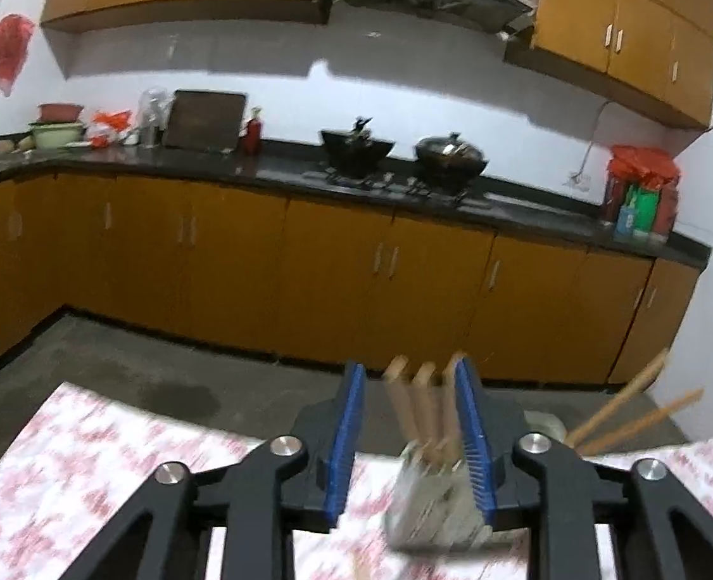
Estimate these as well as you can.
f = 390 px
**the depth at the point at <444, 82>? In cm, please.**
Looks like 166.8 cm.

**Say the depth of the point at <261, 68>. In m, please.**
The point at <261, 68> sits about 1.672 m away.

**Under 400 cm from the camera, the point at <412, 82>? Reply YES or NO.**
YES

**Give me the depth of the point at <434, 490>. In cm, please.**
26.1 cm.

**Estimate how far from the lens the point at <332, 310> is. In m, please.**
Roughly 1.505 m from the viewpoint.

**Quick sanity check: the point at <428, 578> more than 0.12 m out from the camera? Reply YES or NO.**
YES

